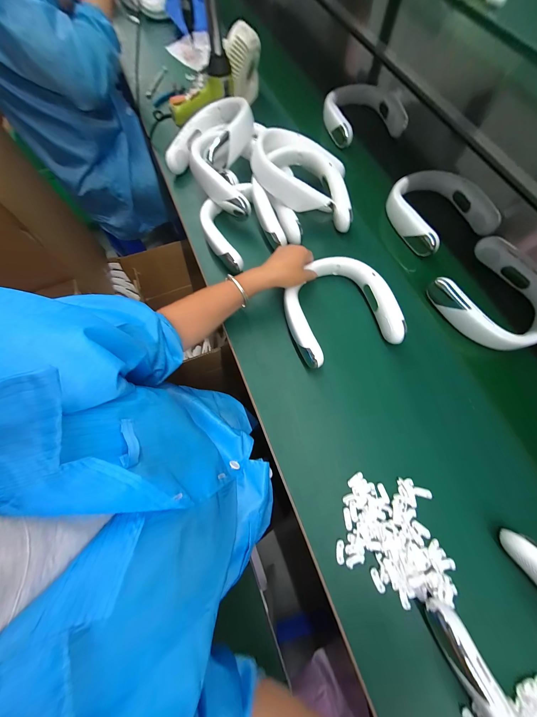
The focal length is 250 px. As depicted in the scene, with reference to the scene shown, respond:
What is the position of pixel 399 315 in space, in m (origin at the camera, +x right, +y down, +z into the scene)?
(0.231, -0.075, 0.439)

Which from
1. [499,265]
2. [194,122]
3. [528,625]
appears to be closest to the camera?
[528,625]

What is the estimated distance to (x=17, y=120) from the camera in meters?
0.719

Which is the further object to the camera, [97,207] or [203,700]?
[97,207]

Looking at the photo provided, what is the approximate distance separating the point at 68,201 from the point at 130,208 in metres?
0.272

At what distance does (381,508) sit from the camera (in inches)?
15.01

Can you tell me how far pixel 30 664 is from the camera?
0.429 feet

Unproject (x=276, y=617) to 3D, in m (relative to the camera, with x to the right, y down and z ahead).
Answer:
(0.029, 0.946, 0.908)

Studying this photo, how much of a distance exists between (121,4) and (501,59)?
1.623 metres

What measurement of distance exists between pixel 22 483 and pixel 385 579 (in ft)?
1.456

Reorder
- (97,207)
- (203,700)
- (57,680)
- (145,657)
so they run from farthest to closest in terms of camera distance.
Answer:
1. (97,207)
2. (203,700)
3. (145,657)
4. (57,680)

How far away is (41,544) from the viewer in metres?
0.156

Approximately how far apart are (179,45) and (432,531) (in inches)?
58.62

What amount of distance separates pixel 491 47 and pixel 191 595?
2.141 m

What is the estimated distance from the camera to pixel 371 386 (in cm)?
49.7

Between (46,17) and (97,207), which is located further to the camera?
(97,207)

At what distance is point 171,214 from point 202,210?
0.637 meters

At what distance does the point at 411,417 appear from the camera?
0.458 meters

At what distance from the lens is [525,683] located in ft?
1.043

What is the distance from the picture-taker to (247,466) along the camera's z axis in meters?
0.457

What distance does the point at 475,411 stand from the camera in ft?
1.416

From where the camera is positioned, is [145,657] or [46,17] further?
[46,17]

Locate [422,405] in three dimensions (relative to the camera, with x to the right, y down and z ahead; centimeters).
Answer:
(28.2, 8.6, 45.5)
